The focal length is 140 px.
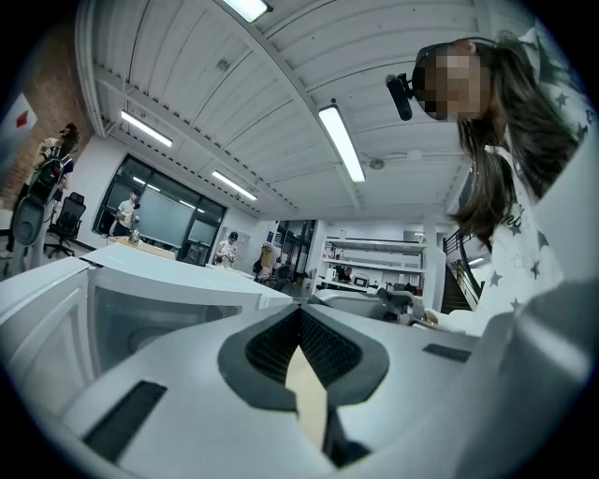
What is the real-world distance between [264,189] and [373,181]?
2311mm

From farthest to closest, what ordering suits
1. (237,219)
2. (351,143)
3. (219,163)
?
(237,219) > (219,163) > (351,143)

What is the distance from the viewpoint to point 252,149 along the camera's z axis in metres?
2.122

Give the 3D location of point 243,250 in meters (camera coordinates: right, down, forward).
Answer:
(-1.686, 0.381, 4.137)

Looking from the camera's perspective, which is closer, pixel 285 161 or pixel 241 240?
pixel 285 161

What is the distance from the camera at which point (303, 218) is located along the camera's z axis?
3898mm

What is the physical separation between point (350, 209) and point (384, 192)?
94.2 cm

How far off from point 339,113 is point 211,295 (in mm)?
1604

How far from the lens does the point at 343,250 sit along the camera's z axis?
10.212 ft

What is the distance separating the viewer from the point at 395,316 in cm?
13.6

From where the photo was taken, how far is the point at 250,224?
4316 millimetres

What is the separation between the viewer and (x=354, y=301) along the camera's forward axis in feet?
0.426

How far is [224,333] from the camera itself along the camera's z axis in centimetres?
6.0

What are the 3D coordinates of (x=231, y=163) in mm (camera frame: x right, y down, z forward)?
(-1305, -1447, 2404)

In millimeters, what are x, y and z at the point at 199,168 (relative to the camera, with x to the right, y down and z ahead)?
(-2354, -1640, 2758)

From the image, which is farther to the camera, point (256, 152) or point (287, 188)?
point (287, 188)

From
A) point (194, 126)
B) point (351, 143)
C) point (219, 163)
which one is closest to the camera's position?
point (351, 143)

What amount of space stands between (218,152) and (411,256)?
13.936ft

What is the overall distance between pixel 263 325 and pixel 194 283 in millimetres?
233

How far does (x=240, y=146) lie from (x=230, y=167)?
1.680 feet

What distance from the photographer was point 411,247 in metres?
2.106

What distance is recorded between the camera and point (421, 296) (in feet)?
5.713

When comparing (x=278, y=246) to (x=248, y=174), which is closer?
(x=248, y=174)
